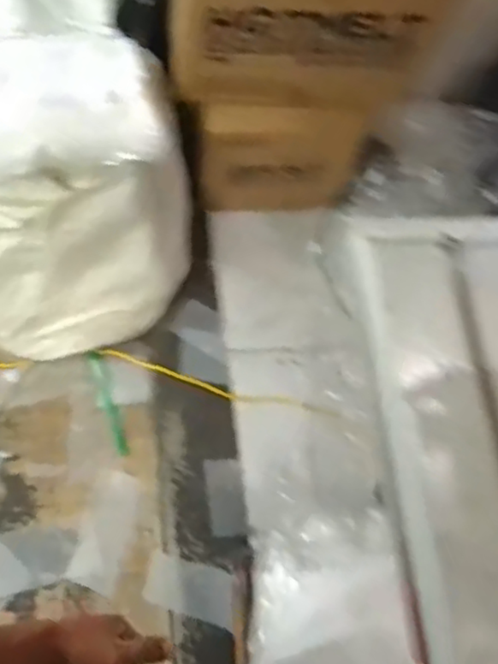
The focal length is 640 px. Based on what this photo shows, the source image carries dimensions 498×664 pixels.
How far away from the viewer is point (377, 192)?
157.9 cm

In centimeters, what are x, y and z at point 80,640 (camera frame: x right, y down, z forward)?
(-15.2, 27.2, 57.8)

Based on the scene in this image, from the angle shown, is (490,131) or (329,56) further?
(490,131)

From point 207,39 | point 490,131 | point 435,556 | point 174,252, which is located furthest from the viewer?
point 490,131

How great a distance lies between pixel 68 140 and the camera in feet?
4.128

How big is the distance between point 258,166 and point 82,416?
0.758 m

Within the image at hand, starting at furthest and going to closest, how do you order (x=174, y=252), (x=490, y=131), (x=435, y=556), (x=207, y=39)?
(x=490, y=131)
(x=174, y=252)
(x=207, y=39)
(x=435, y=556)

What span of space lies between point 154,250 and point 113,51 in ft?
1.522

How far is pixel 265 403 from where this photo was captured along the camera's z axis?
1.497 meters

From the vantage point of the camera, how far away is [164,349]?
5.201 feet

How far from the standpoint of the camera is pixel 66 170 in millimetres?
1289

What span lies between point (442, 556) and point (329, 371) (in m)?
0.945

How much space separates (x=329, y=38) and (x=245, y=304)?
657 millimetres

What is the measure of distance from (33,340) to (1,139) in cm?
49.8

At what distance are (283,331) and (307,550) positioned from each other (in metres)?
0.748

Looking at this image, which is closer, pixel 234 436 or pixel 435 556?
pixel 435 556

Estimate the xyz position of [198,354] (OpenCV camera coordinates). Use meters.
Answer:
(-0.127, 0.050, 1.578)

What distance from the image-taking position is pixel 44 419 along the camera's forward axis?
150.2 centimetres

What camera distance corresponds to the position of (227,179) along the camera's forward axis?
1641 millimetres

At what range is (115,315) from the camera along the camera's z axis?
1519 mm

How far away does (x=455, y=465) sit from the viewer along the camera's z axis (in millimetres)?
566

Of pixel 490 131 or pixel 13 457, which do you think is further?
pixel 490 131

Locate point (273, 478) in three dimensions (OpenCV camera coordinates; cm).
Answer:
(4.3, 28.9, 132.8)
